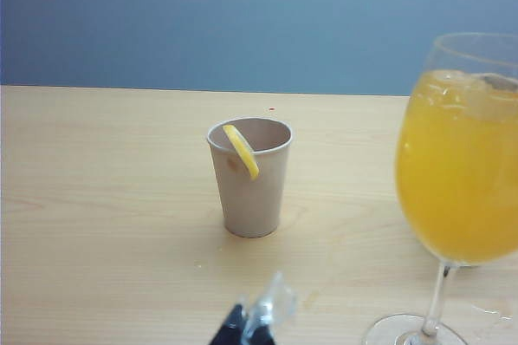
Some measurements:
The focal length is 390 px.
What's the z-distance of the beige cup from the camera (millimetres)?
335 millimeters
How far are the tips of the gripper jaws from the goblet (millimetres)?
107 millimeters
